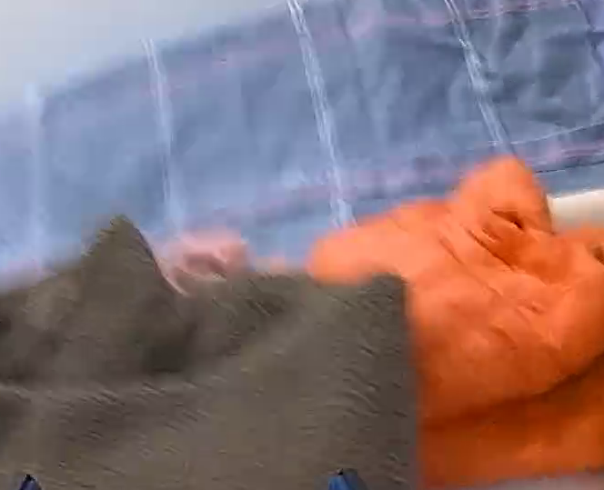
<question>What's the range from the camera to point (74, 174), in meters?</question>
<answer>around 1.101 meters</answer>
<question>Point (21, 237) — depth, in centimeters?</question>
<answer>around 108.6 centimeters</answer>
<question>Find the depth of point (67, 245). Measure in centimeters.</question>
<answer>around 106.4 centimeters</answer>
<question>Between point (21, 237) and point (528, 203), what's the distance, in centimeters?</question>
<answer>around 102.6 centimeters</answer>
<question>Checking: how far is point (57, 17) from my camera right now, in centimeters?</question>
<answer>around 118.6 centimeters</answer>
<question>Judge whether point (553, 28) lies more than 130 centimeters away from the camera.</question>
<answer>no</answer>
